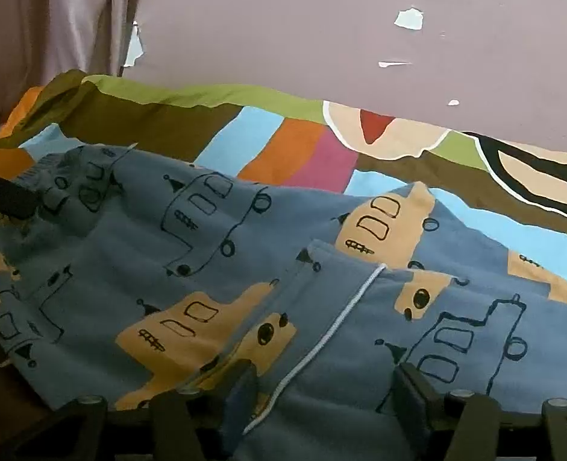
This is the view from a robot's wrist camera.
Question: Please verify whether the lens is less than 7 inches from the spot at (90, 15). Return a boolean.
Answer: False

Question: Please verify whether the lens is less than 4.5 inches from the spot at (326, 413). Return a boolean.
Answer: False

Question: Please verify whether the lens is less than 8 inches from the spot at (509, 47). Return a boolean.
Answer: False

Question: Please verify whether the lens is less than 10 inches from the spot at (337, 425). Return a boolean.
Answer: True

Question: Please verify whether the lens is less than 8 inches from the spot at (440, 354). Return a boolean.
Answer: True

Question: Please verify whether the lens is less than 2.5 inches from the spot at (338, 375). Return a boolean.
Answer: False

